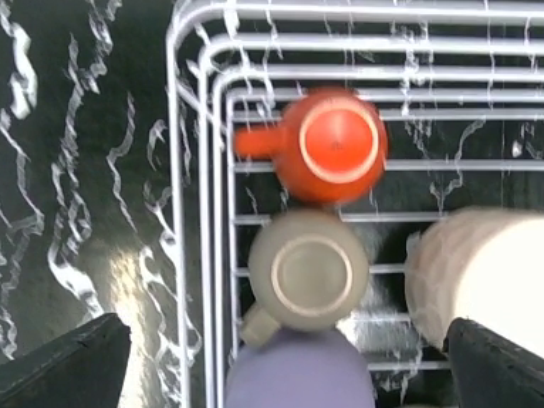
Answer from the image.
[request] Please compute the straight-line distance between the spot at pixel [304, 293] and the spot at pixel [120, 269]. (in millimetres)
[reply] 131 millimeters
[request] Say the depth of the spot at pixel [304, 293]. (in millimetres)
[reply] 270 millimeters
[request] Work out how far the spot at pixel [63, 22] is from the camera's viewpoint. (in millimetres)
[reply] 350 millimeters
